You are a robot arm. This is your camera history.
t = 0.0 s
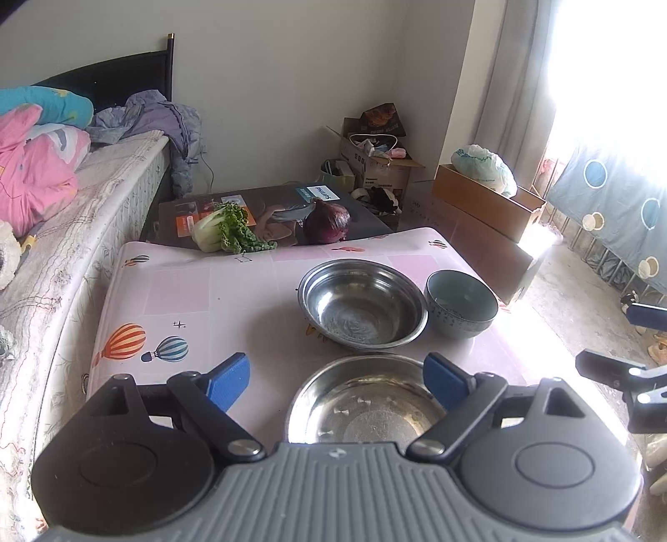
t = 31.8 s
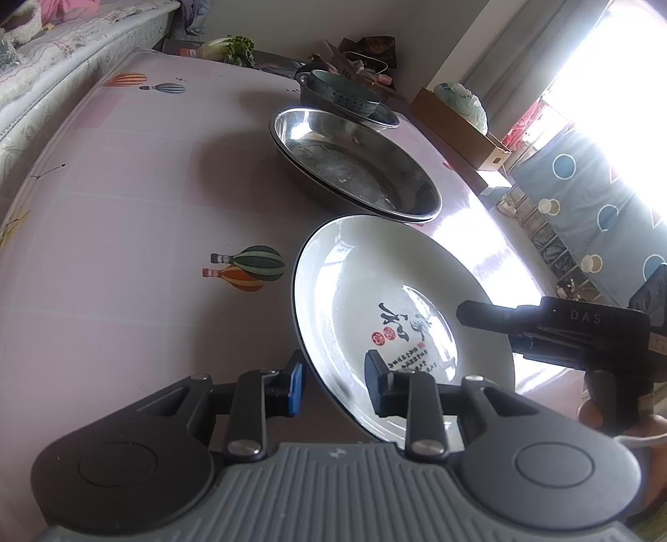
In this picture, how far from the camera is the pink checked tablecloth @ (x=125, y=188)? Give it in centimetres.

About 18.5cm

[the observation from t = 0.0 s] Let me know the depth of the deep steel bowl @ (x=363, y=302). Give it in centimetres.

About 44.5cm

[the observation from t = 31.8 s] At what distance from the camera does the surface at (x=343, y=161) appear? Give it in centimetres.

About 34.2cm

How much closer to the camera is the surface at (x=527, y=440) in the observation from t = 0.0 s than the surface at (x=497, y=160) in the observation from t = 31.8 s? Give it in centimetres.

96.6cm

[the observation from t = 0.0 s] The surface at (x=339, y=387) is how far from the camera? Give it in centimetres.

About 32.4cm

